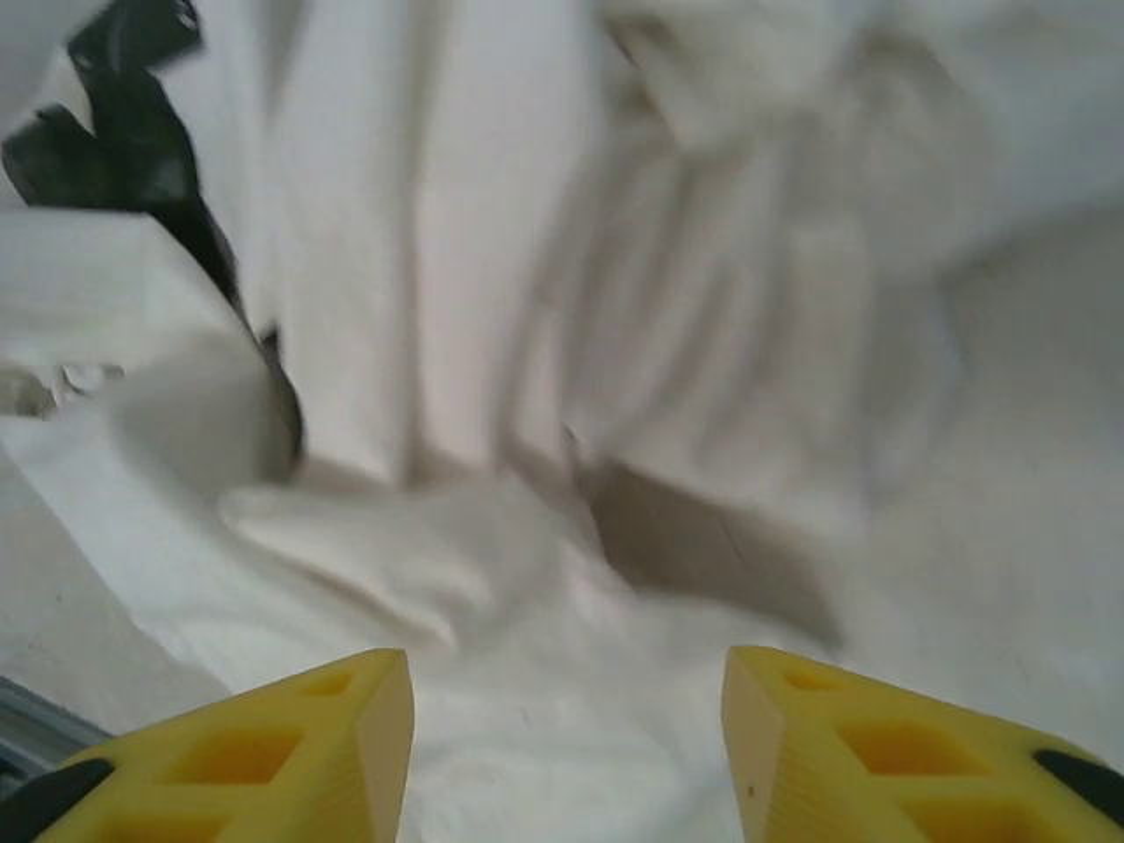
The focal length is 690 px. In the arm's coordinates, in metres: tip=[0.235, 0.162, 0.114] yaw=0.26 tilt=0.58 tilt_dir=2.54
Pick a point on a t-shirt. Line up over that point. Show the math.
T-shirt: at (738, 334)
Going straight down, the gripper lands at: (715, 540)
Error right in the image ≈ 0.009 m
Error up in the image ≈ 0.054 m
Image right, in the arm's axes = (cos(yaw), sin(yaw)) = (cos(0.26), sin(0.26)) = (0.966, 0.257)
Image up, in the arm's axes = (-sin(yaw), cos(yaw)) = (-0.257, 0.966)
Move = error right × image right + error up × image up = 0.009 × (0.966, 0.257) + 0.054 × (-0.257, 0.966) = (-0.005, 0.054) m
Goal = tip + move = (0.235, 0.162) + (-0.005, 0.054) = (0.230, 0.216) m
Length of the move = √((-0.005)² + 0.054²) = 0.054 m
Lined up to begin with (within 0.02 m)? 0.054 ≥ 0.02, so no
